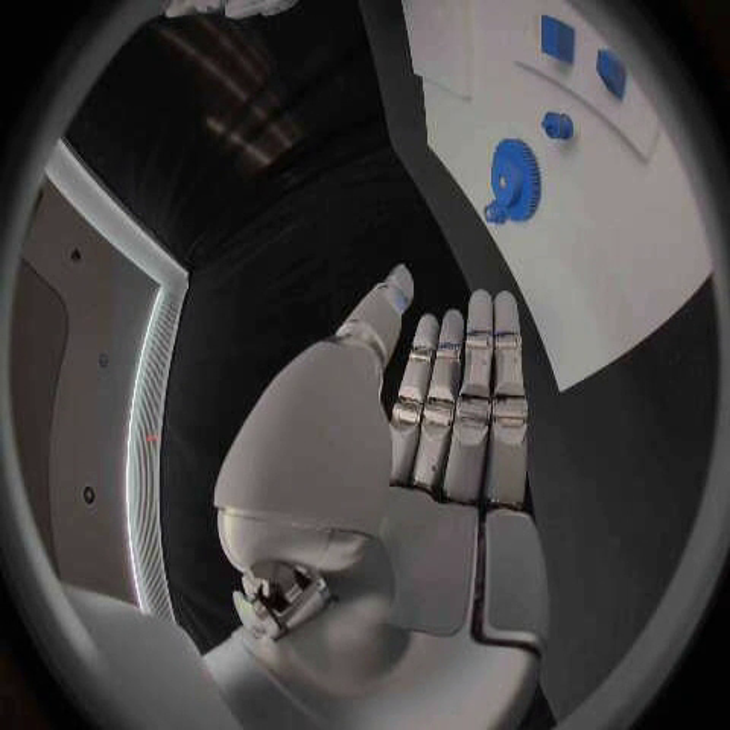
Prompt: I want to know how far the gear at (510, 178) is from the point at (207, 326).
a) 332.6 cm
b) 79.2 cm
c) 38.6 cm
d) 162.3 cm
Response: d

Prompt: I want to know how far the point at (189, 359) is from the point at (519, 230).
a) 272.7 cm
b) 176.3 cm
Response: b

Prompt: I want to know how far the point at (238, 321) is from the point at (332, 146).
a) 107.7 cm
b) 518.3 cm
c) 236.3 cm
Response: a

